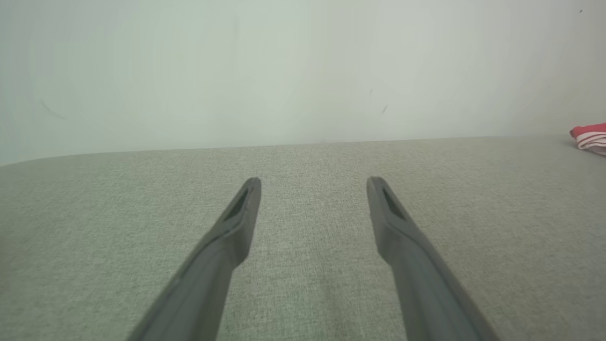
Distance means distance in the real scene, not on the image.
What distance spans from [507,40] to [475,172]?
1.236 feet

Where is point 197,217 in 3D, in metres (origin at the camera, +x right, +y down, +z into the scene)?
(-0.082, 0.037, 0.203)

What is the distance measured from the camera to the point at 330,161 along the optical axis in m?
0.290

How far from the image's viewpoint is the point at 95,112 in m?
0.433

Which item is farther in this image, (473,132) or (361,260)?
(473,132)

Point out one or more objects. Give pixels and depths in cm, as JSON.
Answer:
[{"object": "pale wall", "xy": [310, 54], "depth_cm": 43.7}]

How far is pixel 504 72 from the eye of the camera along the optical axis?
0.497 meters

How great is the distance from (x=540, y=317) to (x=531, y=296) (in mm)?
14

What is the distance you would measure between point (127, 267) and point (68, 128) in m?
0.420

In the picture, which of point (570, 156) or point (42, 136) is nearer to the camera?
point (570, 156)

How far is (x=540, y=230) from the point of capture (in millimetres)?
190

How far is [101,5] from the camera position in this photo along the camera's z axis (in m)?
0.370

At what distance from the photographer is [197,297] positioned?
0.200 feet

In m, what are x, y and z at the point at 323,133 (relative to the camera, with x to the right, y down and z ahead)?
(0.040, -0.072, 0.506)

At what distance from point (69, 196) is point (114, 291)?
0.465 ft

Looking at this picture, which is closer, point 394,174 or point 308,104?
point 394,174

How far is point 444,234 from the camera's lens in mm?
187

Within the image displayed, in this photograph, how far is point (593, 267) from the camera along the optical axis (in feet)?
0.526
